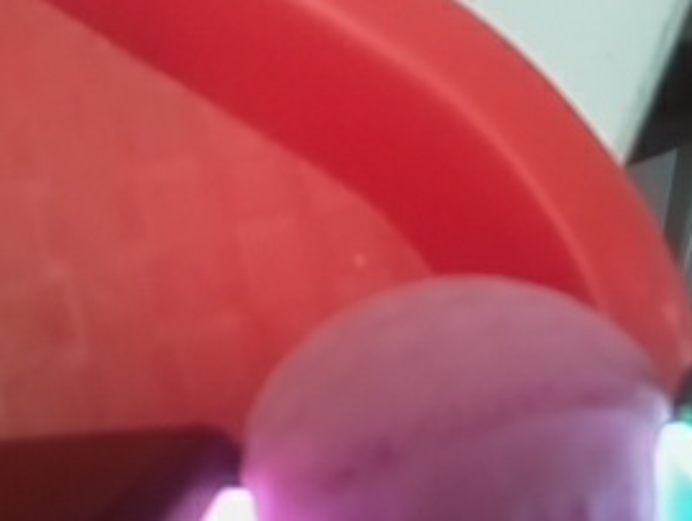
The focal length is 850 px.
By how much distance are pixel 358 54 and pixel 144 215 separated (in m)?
0.027

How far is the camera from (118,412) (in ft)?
0.274

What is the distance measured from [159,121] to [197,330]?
2.2cm

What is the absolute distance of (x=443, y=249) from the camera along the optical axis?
0.300 feet

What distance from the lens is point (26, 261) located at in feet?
0.276

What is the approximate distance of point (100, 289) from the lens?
85 millimetres

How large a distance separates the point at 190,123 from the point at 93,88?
0.010m

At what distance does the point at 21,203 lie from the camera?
85 mm

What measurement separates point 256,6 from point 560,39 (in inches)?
1.70

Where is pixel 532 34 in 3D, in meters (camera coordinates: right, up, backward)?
(0.023, 0.029, -0.104)

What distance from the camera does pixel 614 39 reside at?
0.106 m

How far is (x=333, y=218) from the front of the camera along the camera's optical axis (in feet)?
0.301

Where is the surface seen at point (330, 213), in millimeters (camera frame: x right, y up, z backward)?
(-2, 5, -92)

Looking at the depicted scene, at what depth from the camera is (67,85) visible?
88mm

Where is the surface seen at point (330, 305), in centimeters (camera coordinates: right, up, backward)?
(-0.2, -0.5, -9.0)

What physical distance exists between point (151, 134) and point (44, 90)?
11 millimetres

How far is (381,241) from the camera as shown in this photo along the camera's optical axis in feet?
0.303
